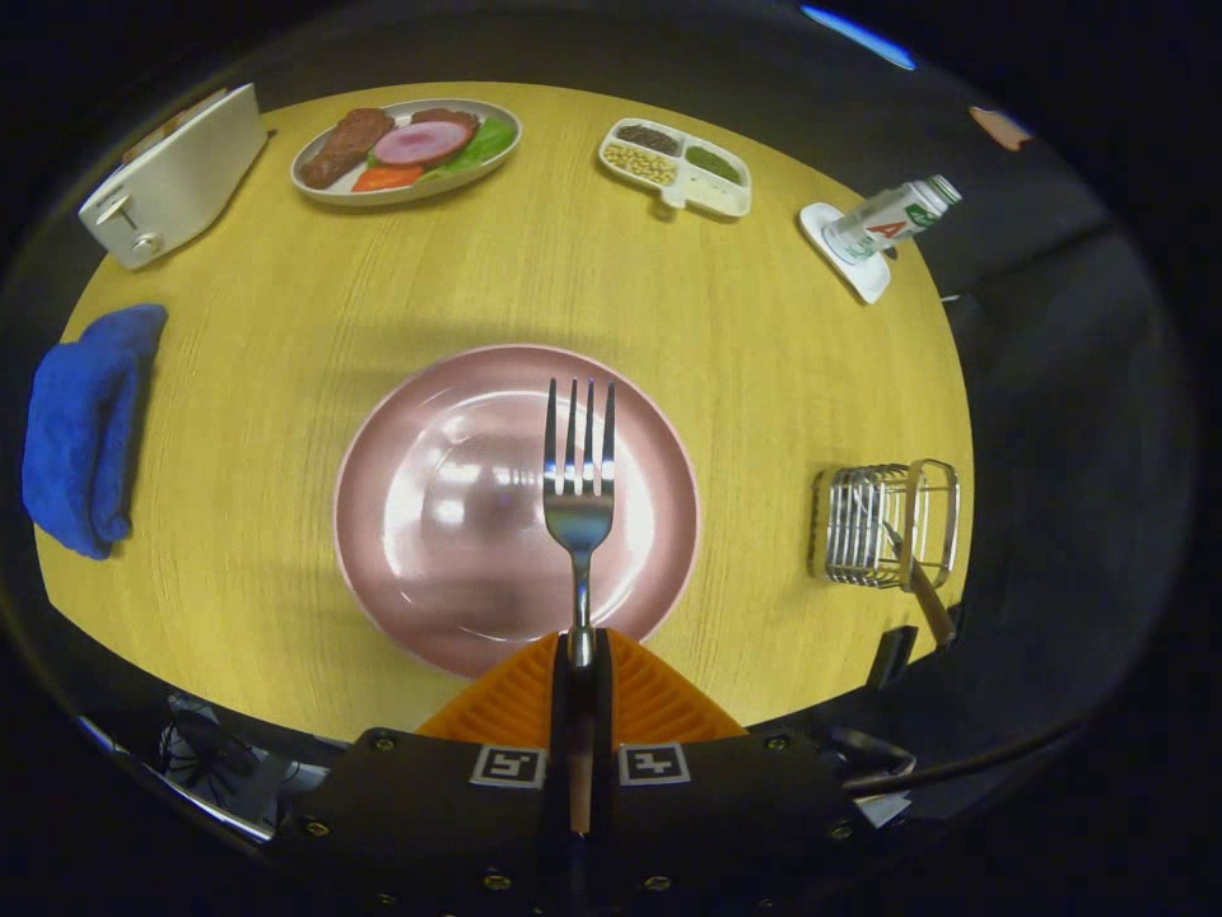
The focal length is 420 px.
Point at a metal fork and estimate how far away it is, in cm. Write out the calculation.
Location: (581, 501)
Edge pixels: (546, 524), (611, 524)
Span in pixels = 611 - 546 = 65 px
Physical span: about 2.2 cm
Depth = focal length * physical span / span in pixels = 420 * 2.2 / 65 = 14.2 cm
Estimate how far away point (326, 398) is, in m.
0.21
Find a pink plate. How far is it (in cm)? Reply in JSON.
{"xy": [456, 568], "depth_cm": 21.7}
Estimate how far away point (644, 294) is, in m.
0.28
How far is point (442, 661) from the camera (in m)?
0.19
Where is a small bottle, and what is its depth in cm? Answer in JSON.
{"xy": [863, 233], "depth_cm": 30.2}
